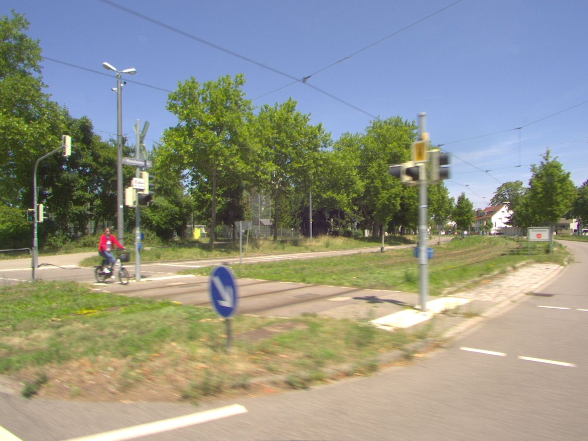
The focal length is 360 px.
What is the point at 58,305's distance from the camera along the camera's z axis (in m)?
7.81

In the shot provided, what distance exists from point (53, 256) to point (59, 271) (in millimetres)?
7873

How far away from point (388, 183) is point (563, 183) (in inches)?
428

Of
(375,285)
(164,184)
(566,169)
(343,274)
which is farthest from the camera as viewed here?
(164,184)

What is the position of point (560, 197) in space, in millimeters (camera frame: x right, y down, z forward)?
(16827, -1388, 22742)

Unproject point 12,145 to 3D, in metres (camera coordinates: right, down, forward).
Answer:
(-16.72, -4.28, 21.62)

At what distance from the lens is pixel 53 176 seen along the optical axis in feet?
94.2

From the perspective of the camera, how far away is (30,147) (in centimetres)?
2179

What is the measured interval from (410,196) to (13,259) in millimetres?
28482

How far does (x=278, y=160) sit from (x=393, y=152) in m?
15.4

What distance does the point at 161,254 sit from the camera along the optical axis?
74.9ft

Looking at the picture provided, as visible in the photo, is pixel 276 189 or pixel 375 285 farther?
pixel 276 189

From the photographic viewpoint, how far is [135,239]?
104ft

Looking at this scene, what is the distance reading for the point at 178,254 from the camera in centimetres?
2433

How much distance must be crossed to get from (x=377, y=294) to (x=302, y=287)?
2378mm

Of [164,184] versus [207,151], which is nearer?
[207,151]

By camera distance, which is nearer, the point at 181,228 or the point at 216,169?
the point at 216,169

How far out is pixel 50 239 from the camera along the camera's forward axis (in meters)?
28.1

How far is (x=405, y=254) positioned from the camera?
26595 millimetres

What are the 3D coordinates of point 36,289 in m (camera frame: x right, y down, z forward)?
(-6.77, 1.74, 9.52)

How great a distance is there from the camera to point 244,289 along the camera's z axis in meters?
9.91

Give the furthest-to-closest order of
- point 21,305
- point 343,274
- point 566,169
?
point 566,169, point 343,274, point 21,305

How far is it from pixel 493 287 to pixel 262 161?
24.1 m
